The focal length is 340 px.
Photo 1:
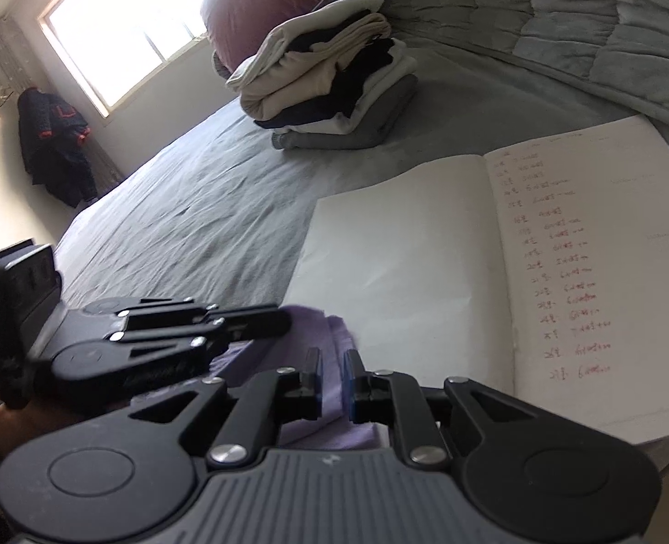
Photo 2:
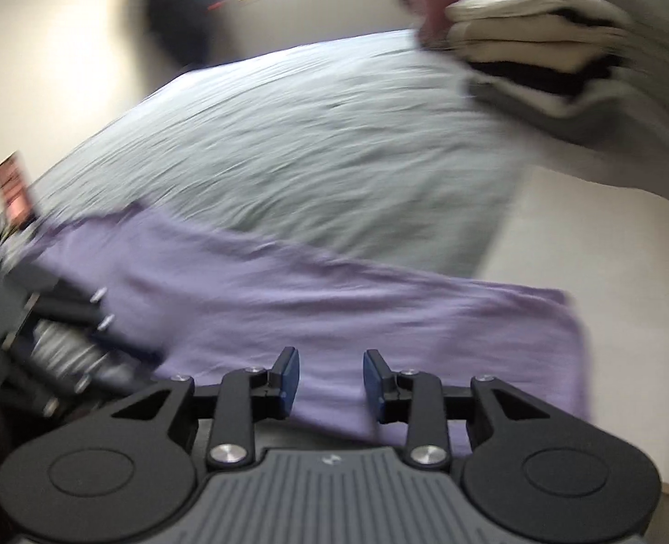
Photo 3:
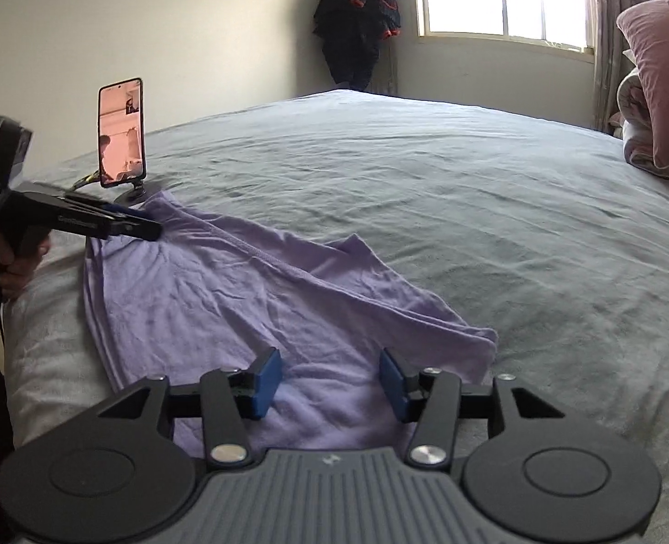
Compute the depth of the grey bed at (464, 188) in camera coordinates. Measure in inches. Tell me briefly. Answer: I'd say 15.4 in.
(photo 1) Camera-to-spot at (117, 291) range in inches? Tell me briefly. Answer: 20.0 in from the camera.
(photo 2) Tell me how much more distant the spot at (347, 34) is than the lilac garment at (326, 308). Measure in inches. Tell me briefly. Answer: Looks like 76.9 in.
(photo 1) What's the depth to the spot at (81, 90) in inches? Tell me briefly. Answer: 78.6 in.
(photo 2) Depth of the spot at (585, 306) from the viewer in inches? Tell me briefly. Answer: Estimated at 6.2 in.
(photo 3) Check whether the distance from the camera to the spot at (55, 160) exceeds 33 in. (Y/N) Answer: Y
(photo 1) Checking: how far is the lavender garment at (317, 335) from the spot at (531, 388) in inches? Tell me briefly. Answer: ~5.1 in
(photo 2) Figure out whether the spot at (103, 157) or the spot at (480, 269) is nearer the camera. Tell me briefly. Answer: Closer: the spot at (480, 269)
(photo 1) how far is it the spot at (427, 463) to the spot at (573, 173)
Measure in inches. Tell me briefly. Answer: It's about 9.2 in.
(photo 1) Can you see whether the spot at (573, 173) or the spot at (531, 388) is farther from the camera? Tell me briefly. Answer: the spot at (573, 173)
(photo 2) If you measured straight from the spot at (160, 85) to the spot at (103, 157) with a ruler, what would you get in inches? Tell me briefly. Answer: Approximately 78.7 in.
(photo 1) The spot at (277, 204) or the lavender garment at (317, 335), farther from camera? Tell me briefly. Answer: The farther one is the spot at (277, 204).
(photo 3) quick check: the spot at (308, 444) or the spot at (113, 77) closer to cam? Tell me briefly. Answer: Going with the spot at (308, 444).
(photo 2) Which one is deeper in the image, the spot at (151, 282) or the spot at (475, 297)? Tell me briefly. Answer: The spot at (151, 282) is further.
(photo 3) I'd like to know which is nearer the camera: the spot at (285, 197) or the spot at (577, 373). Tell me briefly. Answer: It's the spot at (577, 373).
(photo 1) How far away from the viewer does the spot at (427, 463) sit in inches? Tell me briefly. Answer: The depth is 2.1 in.
